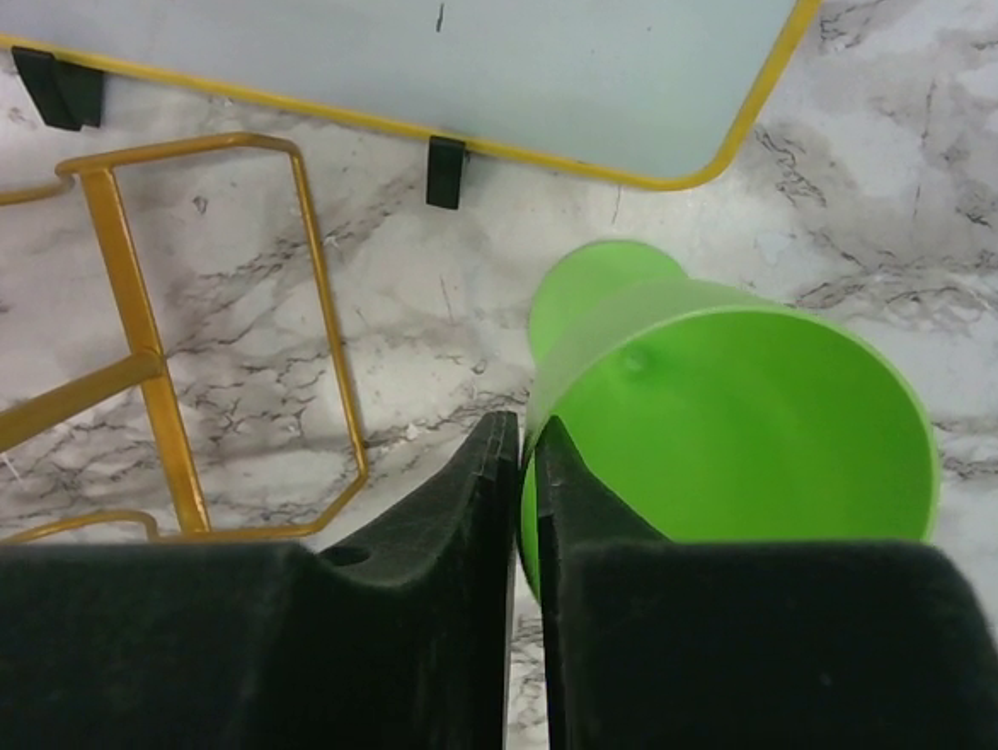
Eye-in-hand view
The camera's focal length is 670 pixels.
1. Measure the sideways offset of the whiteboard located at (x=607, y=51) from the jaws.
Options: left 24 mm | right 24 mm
right 24 mm
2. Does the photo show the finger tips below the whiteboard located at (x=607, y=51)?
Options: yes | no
yes
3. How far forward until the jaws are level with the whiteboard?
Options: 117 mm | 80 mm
117 mm
